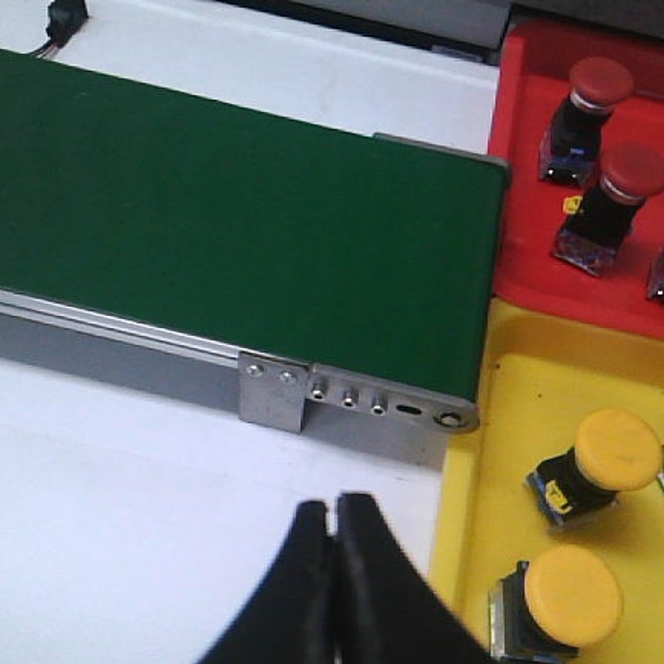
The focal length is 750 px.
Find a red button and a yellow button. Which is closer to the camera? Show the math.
Red button: at (598, 77), depth ≈ 45.0 cm
Yellow button: at (574, 598), depth ≈ 29.1 cm
Depths: 29.1 < 45.0
Closer: yellow button
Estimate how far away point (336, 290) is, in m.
0.36
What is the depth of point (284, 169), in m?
0.40
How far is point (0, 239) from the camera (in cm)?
35.8
